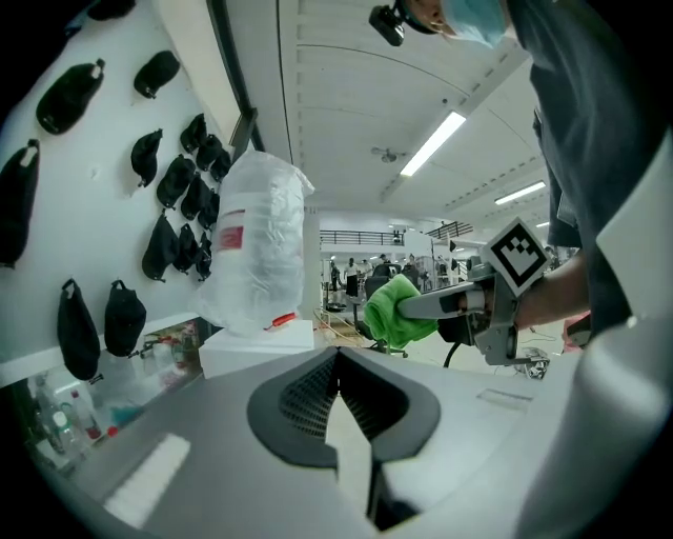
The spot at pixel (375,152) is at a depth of 6.7 ft.
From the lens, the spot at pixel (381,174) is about 8.5 ft away.
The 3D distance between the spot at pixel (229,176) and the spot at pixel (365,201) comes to 12.2 ft.
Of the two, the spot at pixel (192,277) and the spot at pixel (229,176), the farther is the spot at pixel (192,277).
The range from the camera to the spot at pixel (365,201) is 12.0 ft.
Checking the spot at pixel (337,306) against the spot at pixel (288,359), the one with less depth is the spot at pixel (288,359).
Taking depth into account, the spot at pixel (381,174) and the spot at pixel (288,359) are 10.4 ft apart.
